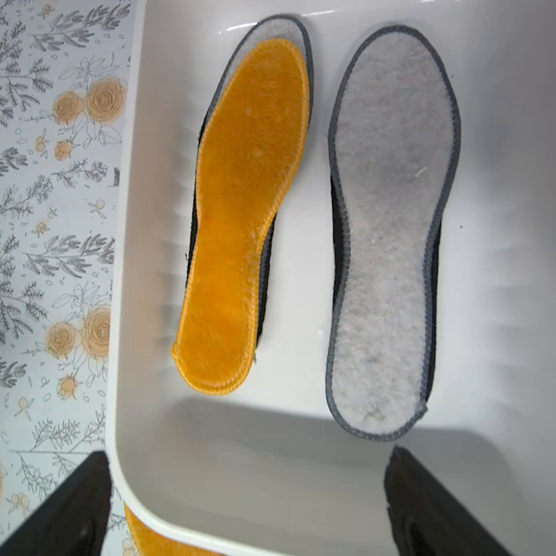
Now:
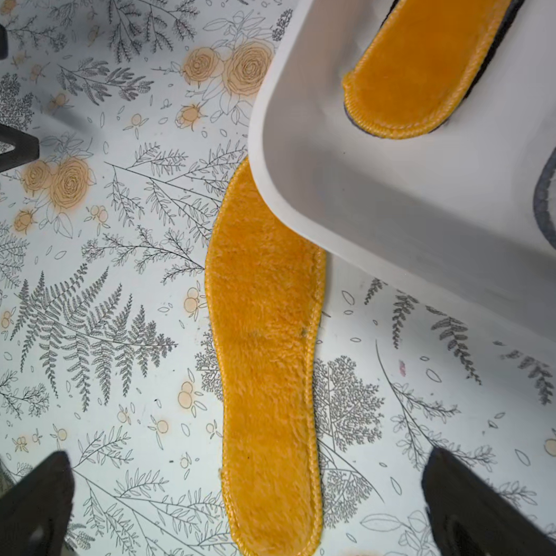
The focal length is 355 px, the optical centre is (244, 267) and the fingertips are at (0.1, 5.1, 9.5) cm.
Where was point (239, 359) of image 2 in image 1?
out of view
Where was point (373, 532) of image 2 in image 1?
out of view
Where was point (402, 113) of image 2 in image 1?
[220, 374]
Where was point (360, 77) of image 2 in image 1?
[182, 349]
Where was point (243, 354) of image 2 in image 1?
out of view
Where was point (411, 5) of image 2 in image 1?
[197, 282]
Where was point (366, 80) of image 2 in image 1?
[187, 351]
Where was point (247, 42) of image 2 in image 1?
[92, 309]
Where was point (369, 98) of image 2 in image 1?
[194, 367]
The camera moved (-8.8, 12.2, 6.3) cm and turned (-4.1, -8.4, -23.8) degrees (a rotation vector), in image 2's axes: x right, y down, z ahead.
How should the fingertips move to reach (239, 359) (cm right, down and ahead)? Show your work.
In image 1: out of view, so can't triangulate
Depth by eye ≈ 22.1 cm
Right of the camera ≈ -0.3 cm
Down from the camera ≈ 5.4 cm
From the fingertips = (right, down, depth) − fingertips = (-0.3, 5.4, 22.1) − (0.1, 5.1, 9.5) = (-0.4, 0.3, 12.6) cm
Between the fingers? no
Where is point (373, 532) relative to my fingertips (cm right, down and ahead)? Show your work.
In image 1: out of view, so can't triangulate
Depth by eye ≈ 19.4 cm
Right of the camera ≈ 7.1 cm
Down from the camera ≈ 13.5 cm
From the fingertips = (right, down, depth) − fingertips = (7.1, 13.5, 19.4) − (0.1, 5.1, 9.5) = (7.0, 8.4, 9.9) cm
Between the fingers? no
